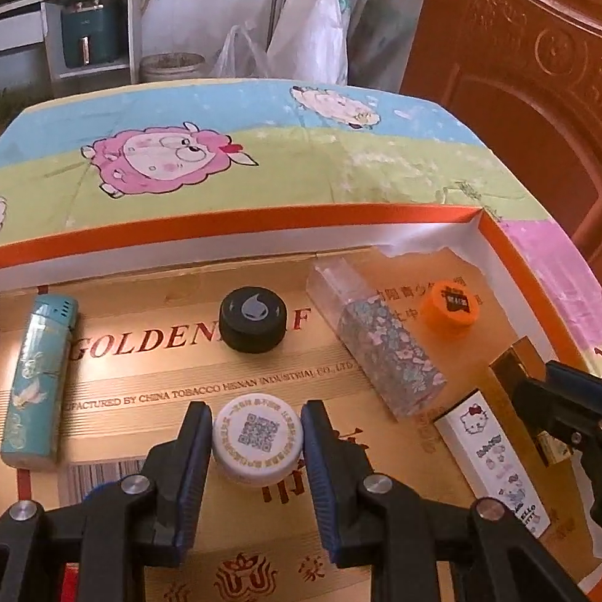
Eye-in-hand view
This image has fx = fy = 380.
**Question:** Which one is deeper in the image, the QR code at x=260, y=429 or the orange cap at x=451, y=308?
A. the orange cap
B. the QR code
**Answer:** A.

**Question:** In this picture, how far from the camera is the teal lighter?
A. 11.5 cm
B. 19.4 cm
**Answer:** A.

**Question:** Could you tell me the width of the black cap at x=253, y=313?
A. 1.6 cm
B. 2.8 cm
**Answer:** B.

